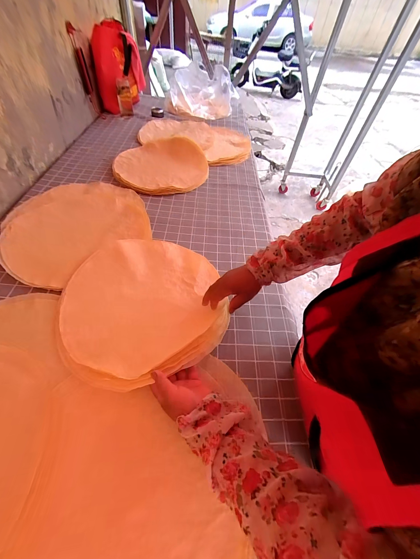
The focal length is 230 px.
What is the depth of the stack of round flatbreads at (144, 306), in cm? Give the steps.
Edges: (58, 315), (229, 315)
Actual span ≈ 38.5 cm
Span in the image = 229 - 58 = 171 px
Distance = focal length × actual span / span in the image = 230 × 38.5 / 171 = 51.8 cm
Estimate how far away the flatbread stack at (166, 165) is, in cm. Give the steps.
Edges: (112, 173), (207, 161)
Actual span ≈ 37.0 cm
Span in the image = √((207 - 112)² + (173 - 161)²) = 96 px
Distance = focal length × actual span / span in the image = 230 × 37.0 / 96 = 88.6 cm
